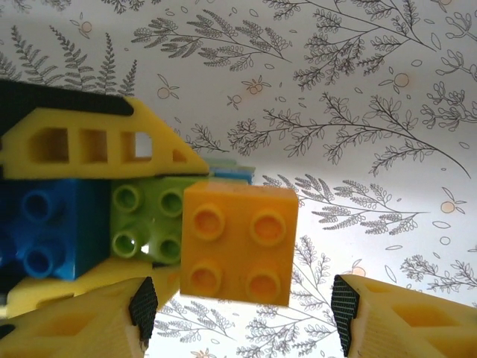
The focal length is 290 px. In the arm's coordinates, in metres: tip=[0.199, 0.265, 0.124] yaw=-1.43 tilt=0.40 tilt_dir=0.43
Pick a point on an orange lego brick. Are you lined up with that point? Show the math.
Orange lego brick: pixel (239, 227)
Where the gripper would land: (244, 289)
Gap right in the image ≈ 0.001 m
Gap up in the image ≈ 0.023 m
Image right, in the arm's axes = (cos(yaw), sin(yaw)) = (cos(-1.43), sin(-1.43)) = (0.140, -0.990)
Image up, in the arm's axes = (-sin(yaw), cos(yaw)) = (0.990, 0.140)
Move = gap right · image right + gap up · image up = 0.001 · (0.140, -0.990) + 0.023 · (0.990, 0.140) = (0.023, 0.002) m
Goal = tip + move = (0.199, 0.265) + (0.023, 0.002) = (0.222, 0.267) m
Length of the move = √(0.023² + 0.002²) = 0.023 m
Lined up (within 0.02 m)? 0.023 ≥ 0.02, so no
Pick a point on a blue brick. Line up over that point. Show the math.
Blue brick: pixel (54, 220)
Where the gripper would land: (244, 289)
Gap right in the image ≈ -0.055 m
Gap up in the image ≈ 0.025 m
Image right, in the arm's axes = (cos(yaw), sin(yaw)) = (cos(-1.43), sin(-1.43)) = (0.140, -0.990)
Image up, in the arm's axes = (-sin(yaw), cos(yaw)) = (0.990, 0.140)
Move = gap right · image right + gap up · image up = -0.055 · (0.140, -0.990) + 0.025 · (0.990, 0.140) = (0.017, 0.058) m
Goal = tip + move = (0.199, 0.265) + (0.017, 0.058) = (0.216, 0.323) m
Length of the move = √(0.017² + 0.058²) = 0.060 m
Lined up to begin with (within 0.02 m)? 0.060 ≥ 0.02, so no
